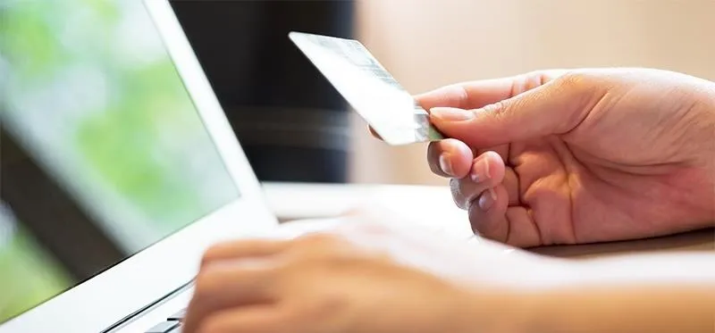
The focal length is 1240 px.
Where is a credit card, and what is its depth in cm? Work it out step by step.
Location: (368, 88)
Edge pixels: (290, 33), (433, 140)
Apparent size = √((433 − 290)² + (140 − 33)²) = 179 px
Actual size ≈ 7.0 cm
Distance from the camera = focal length × actual size ÷ apparent size = 1240 × 7.0 ÷ 179 = 48.5 cm
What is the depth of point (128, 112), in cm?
54.3
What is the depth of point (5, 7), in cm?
50.0
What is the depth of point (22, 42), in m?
0.50
